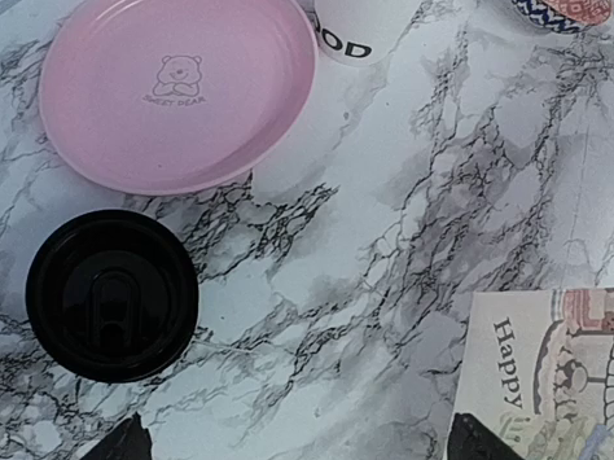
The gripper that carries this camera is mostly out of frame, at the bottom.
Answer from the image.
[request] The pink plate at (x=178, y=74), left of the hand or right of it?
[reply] left
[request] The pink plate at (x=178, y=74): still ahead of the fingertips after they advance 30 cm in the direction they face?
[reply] No.
